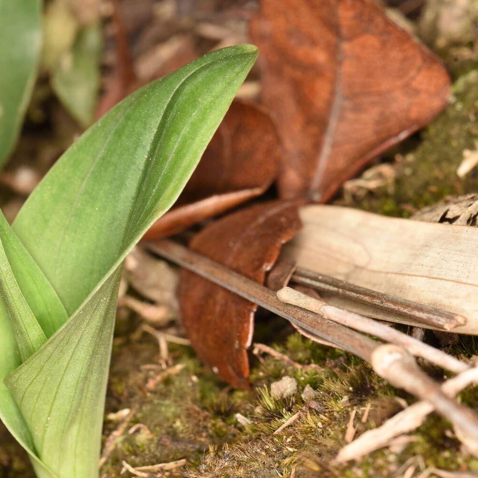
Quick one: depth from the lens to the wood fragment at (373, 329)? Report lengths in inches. 5.3 inches.
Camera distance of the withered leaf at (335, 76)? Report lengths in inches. 6.8 inches.
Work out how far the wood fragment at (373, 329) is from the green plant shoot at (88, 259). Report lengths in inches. 1.7 inches.
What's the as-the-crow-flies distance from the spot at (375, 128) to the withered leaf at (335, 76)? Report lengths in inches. 0.5 inches.
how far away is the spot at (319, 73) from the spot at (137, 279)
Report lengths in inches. 1.9 inches.
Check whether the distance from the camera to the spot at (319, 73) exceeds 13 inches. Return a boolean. False
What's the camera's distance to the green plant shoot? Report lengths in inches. 5.8 inches.
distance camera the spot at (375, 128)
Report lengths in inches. 6.9 inches.
